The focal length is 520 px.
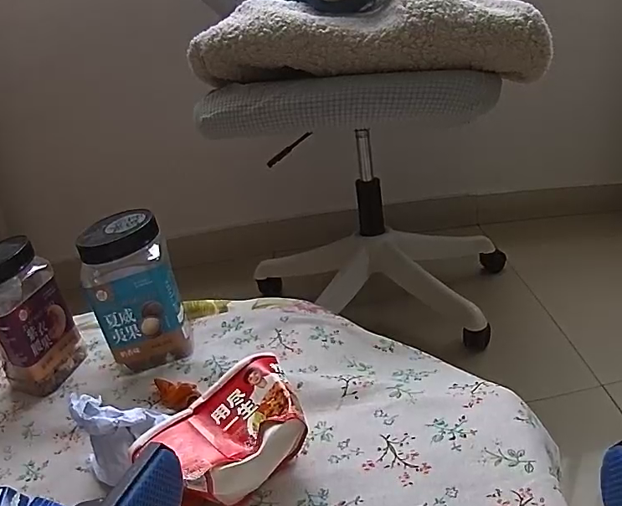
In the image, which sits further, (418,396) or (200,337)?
(200,337)

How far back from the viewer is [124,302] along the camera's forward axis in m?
0.521

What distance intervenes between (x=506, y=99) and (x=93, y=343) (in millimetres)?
1206

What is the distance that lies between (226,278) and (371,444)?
1.003 meters

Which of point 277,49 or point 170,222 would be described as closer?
point 277,49

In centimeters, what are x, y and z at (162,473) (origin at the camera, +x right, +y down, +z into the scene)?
(-3.5, 4.8, 10.5)

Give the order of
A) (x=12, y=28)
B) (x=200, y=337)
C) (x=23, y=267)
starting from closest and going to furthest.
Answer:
(x=23, y=267) < (x=200, y=337) < (x=12, y=28)

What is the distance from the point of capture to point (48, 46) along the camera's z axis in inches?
48.19

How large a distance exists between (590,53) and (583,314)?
2.657 ft

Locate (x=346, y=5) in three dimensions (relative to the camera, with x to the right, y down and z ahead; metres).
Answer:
(0.043, -0.398, 0.763)

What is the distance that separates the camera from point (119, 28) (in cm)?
122.7

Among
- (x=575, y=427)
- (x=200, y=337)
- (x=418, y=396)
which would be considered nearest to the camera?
(x=418, y=396)

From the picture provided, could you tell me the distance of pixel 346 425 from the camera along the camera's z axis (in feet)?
1.414

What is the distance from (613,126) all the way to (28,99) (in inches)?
66.95

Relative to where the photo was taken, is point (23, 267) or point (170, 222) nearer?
point (23, 267)

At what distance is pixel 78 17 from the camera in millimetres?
1204

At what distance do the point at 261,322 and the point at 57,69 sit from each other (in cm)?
110.0

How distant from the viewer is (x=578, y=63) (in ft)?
4.156

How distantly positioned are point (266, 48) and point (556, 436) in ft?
2.387

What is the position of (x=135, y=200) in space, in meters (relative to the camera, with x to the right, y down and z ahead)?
(-0.504, -0.155, 1.414)

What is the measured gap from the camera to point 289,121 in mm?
740

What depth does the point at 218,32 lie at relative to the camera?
752 mm

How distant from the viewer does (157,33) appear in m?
1.239
